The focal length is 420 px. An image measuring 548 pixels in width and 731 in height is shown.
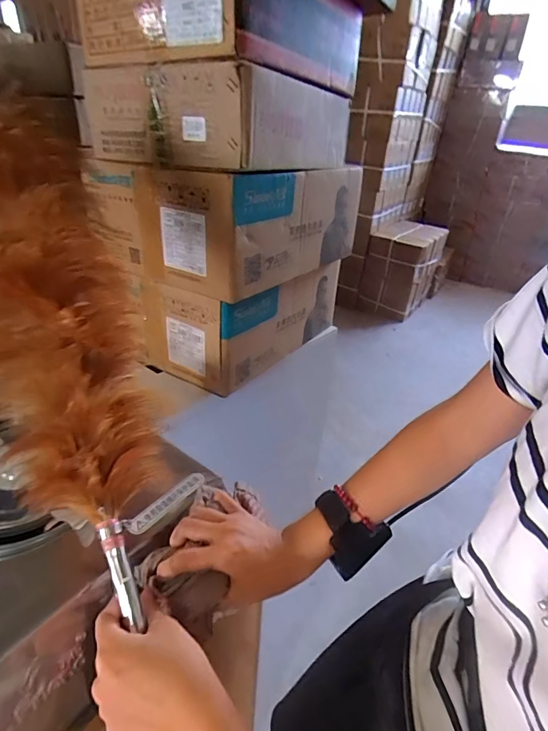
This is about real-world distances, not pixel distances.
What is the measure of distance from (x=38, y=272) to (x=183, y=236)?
0.347 metres

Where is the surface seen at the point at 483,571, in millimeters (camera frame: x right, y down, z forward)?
(125, 122, 248)

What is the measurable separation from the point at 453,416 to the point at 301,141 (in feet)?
1.826

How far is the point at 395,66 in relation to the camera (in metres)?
2.363

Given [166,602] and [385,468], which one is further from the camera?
[385,468]

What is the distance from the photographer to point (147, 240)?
76.9 cm

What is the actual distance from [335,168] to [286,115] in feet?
0.753

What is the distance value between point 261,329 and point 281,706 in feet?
2.102

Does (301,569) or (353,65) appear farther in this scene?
(353,65)

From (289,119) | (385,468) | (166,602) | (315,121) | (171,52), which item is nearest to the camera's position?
(166,602)

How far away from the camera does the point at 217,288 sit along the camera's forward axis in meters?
0.708

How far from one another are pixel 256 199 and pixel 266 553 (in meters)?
0.521

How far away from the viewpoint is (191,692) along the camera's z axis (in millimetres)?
273

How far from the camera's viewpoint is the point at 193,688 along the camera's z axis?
10.88 inches

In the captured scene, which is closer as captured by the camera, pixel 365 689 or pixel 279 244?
pixel 365 689

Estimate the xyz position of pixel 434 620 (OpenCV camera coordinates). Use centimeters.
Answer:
(13.3, 21.0, 34.4)

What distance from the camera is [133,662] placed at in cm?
28.7

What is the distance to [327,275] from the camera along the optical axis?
1.000 m

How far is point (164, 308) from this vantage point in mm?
804

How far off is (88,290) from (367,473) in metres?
0.329

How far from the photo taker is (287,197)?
0.732 meters

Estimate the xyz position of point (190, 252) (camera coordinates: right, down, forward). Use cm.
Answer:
(-14.1, -19.2, 70.6)

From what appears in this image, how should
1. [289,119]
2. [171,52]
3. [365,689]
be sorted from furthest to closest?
[289,119] → [171,52] → [365,689]
